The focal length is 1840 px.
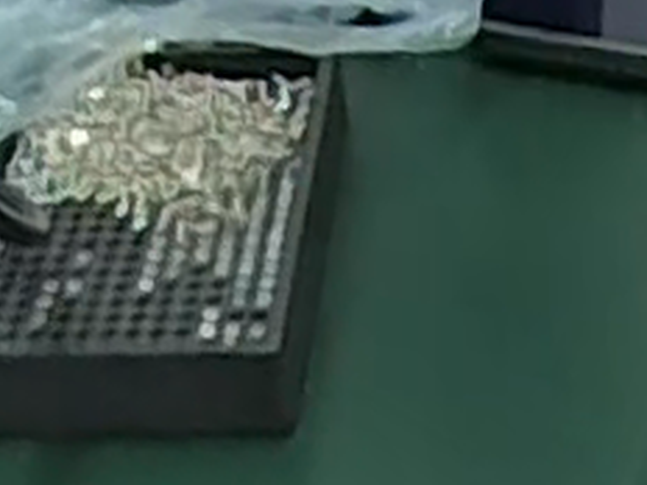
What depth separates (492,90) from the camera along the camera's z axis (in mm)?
527

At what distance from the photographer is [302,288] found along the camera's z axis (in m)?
0.449

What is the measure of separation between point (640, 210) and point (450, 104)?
3.63 inches

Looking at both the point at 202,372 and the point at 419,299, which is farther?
the point at 419,299

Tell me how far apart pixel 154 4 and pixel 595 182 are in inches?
7.19

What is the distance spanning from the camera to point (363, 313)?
1.482 feet

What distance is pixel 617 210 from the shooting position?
457 millimetres

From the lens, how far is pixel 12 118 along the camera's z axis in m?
0.446

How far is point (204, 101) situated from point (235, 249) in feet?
0.220

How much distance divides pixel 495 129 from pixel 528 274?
0.068 m

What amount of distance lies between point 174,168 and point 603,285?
12.0cm

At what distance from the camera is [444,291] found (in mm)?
456

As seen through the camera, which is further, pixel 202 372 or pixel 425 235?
pixel 425 235

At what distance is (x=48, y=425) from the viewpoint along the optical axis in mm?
426

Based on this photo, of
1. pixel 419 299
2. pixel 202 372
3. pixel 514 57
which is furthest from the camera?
pixel 514 57

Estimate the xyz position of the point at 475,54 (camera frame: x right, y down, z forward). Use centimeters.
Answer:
(4.5, -5.5, 53.9)

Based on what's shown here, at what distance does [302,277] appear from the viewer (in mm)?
453

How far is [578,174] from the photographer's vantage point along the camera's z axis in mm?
478

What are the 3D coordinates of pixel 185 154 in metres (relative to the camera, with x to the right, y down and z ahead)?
(-0.037, -0.023, 0.492)

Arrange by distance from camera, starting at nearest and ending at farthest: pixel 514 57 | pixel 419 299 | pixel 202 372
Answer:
pixel 202 372 < pixel 419 299 < pixel 514 57

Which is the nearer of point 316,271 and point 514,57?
point 316,271

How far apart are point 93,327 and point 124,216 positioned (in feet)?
0.157

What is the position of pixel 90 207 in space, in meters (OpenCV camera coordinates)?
(-0.060, -0.009, 0.480)
